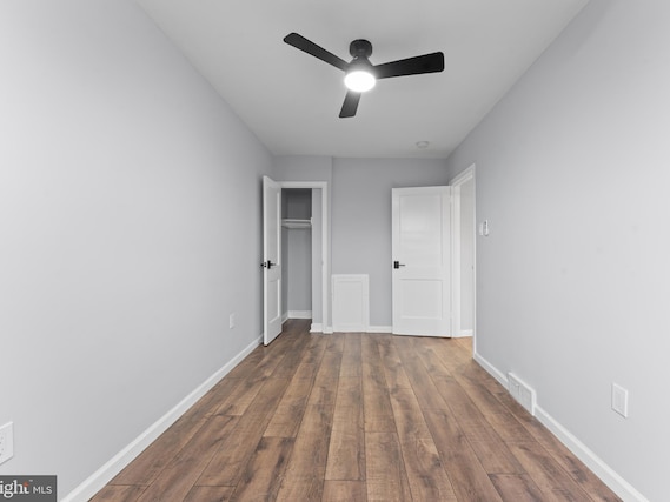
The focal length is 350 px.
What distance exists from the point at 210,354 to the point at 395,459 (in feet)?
5.47

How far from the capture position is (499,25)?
79.8 inches

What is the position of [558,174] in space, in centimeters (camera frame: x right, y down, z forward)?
(134, -46, 206)

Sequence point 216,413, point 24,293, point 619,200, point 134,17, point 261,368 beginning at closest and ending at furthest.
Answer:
point 24,293
point 619,200
point 134,17
point 216,413
point 261,368

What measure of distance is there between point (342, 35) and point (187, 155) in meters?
1.29

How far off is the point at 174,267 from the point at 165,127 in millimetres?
866

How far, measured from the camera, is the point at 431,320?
14.9 ft

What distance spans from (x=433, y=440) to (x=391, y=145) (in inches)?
130

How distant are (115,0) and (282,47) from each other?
90cm

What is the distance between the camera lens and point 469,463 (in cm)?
178

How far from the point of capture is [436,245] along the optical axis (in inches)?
178

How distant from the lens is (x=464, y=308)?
4.54 metres

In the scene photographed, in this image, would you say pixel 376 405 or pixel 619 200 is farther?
pixel 376 405

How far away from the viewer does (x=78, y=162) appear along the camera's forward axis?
5.10 ft

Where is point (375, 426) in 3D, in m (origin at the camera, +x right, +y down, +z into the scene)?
(0.25, 1.08, 2.18)

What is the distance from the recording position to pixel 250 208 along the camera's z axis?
3.82m

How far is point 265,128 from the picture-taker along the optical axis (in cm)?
378

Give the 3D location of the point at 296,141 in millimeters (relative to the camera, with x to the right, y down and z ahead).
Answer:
(-450, -1289, 4184)

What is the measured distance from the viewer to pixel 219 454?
6.30 feet

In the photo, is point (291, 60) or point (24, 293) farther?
point (291, 60)

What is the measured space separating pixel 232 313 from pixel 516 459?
246cm

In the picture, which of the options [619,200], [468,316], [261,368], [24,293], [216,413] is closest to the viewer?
[24,293]

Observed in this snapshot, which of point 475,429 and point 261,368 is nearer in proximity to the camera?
point 475,429
